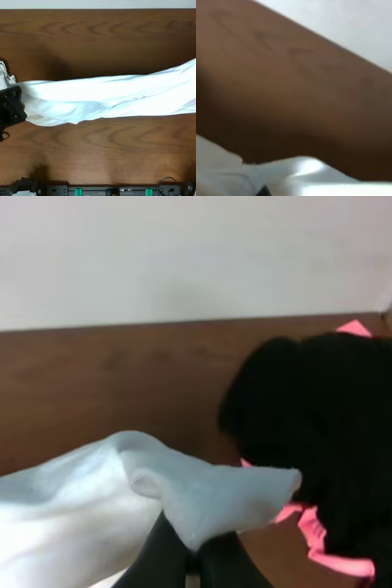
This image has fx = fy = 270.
Prompt: Say the depth of the white T-shirt at (222, 189).
[A] 8.1cm
[B] 12.7cm
[C] 5.2cm
[D] 3.3cm
Response: [A] 8.1cm

Prompt: The surface at (239, 32) and the surface at (295, 22): which one is nearer to the camera?
[A] the surface at (239, 32)
[B] the surface at (295, 22)
Response: [A] the surface at (239, 32)

Prompt: Looking at this photo, is the surface at (334, 162) or the surface at (277, 158) farther from where the picture was taken?
[A] the surface at (277, 158)
[B] the surface at (334, 162)
Response: [B] the surface at (334, 162)

Prompt: Taking depth into account, what's the distance between the white T-shirt at (222, 189) and the surface at (207, 32)?
[A] 12.7cm
[B] 52.2cm
[C] 25.7cm
[D] 6.2cm
Response: [B] 52.2cm

Prompt: Quick one: depth of the surface at (207, 32)?
[A] 323.3cm
[B] 99.0cm
[C] 54.8cm
[D] 178.9cm
Response: [C] 54.8cm

Prompt: Check: the surface at (376, 110) nearer than 200cm to camera?
[A] Yes
[B] No
Response: [A] Yes

Prompt: Any idea how far the surface at (277, 158) is from the surface at (239, 32)?
[A] 49.5cm
[B] 84.6cm
[C] 144.5cm
[D] 29.0cm
Response: [D] 29.0cm

Prompt: The surface at (263, 21) — depth?
[A] 65.8cm
[B] 34.6cm
Response: [A] 65.8cm

